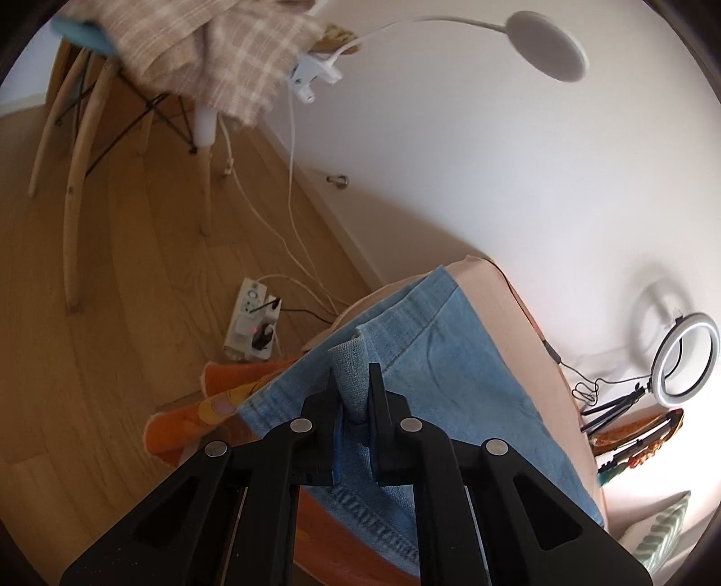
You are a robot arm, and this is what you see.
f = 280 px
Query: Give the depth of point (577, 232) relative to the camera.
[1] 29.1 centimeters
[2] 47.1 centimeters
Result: [2]
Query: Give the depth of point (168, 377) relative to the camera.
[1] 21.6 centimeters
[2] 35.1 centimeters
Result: [2]
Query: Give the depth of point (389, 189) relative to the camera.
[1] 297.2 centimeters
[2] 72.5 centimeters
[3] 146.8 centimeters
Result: [2]
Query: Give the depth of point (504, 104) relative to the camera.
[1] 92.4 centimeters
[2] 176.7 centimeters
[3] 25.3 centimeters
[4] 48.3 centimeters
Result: [4]
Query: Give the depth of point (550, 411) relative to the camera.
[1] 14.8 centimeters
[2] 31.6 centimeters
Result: [2]
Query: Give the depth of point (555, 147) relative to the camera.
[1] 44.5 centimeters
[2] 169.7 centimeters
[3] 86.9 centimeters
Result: [1]
